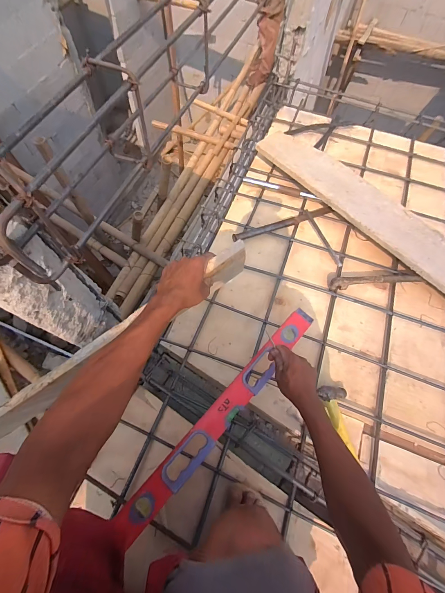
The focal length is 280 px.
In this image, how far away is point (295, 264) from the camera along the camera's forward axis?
0.85 meters

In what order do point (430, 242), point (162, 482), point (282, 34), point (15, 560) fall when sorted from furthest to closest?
point (282, 34) → point (430, 242) → point (162, 482) → point (15, 560)

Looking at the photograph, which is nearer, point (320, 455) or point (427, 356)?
point (320, 455)

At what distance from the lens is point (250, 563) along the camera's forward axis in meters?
0.22

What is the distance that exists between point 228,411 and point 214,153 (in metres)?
1.97

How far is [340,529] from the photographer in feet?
1.23

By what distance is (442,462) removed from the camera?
0.64 meters

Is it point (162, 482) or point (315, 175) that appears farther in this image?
point (315, 175)

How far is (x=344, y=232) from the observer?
3.035ft

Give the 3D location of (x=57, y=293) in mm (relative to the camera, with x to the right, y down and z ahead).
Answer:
(-229, -5, 385)

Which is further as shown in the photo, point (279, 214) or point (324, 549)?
point (279, 214)

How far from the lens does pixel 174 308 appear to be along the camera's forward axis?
1.326ft

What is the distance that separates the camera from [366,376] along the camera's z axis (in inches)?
28.37

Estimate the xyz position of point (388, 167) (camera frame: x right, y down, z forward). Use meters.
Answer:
(0.657, -0.508, 1.095)

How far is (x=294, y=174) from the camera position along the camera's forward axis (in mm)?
886

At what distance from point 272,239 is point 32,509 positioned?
0.81 metres

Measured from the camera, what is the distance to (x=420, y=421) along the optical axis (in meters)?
0.67

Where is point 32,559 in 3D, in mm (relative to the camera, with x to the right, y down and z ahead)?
(-135, 186, 197)

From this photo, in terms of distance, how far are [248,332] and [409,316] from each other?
47.3 cm

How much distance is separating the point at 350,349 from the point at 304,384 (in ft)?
1.02

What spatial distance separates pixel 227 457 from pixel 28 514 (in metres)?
0.48

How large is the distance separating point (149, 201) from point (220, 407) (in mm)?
1606

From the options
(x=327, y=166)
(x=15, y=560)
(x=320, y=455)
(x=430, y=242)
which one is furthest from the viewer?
(x=327, y=166)
